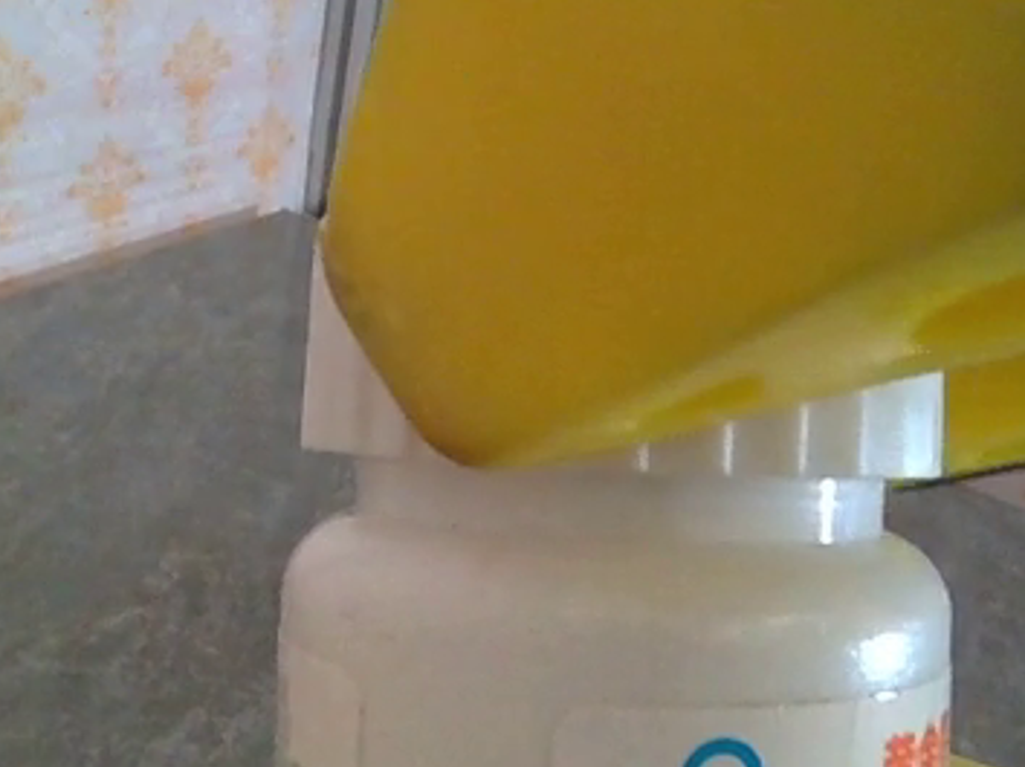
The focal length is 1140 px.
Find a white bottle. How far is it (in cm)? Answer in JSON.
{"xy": [603, 658], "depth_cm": 6.3}
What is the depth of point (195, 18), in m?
0.673
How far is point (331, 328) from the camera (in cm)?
7.1
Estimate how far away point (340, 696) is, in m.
0.068
